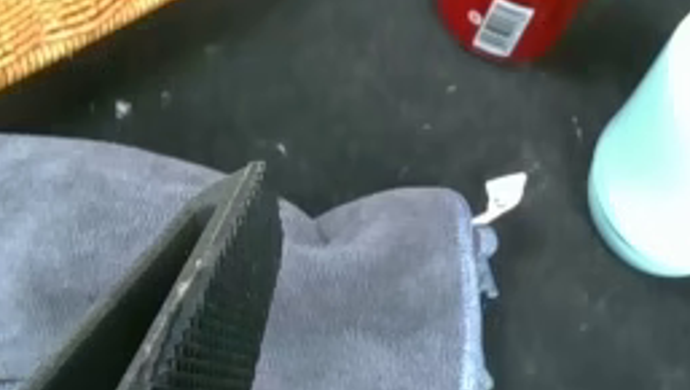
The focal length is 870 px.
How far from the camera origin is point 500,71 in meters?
0.362

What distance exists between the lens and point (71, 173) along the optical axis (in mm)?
274

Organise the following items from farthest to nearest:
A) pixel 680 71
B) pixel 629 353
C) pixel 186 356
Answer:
pixel 629 353
pixel 680 71
pixel 186 356

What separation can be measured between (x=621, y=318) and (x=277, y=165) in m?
0.142

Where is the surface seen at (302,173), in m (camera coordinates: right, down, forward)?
(-0.014, -0.008, 0.328)

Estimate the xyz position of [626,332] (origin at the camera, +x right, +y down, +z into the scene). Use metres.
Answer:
(0.108, 0.053, 0.320)

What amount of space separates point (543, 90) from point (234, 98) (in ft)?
0.412

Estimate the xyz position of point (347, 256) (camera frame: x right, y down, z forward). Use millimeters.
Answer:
(2, 19, 269)

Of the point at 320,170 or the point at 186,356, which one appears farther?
the point at 320,170

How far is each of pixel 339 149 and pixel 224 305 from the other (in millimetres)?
229

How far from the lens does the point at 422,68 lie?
0.356 metres

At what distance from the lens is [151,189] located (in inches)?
10.93

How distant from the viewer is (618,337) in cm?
31.8

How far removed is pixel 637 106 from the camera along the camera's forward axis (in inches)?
11.55

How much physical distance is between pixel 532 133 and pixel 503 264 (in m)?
0.061

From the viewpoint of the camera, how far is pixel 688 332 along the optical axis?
32.3cm

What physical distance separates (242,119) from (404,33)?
0.255ft

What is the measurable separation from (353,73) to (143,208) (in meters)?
0.112

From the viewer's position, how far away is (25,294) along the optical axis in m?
0.263

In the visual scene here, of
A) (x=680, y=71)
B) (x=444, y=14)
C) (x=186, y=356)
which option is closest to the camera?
(x=186, y=356)

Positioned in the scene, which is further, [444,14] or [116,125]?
[444,14]

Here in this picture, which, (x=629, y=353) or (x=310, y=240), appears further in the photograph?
(x=629, y=353)

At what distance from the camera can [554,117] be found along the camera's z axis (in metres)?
0.356
